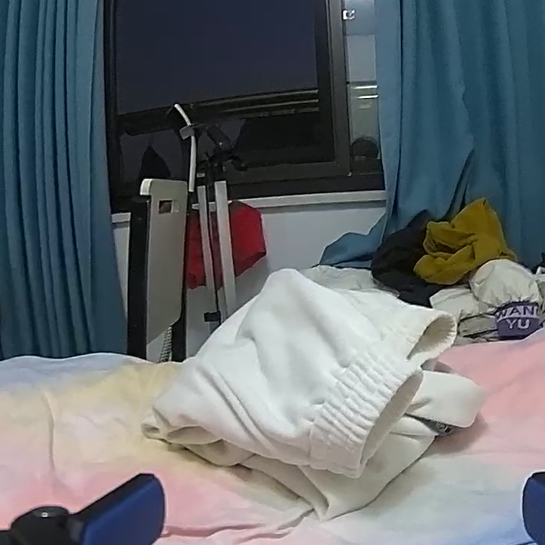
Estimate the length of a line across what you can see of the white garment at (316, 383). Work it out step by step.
Physical size: about 24.1 cm
Edge pixels: (213, 335), (433, 438)
Size in the image = sqrt((433 - 213)^2 + (438 - 335)^2) = 243 px
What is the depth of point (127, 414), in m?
0.633
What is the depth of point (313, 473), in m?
0.479
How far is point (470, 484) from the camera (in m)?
0.480
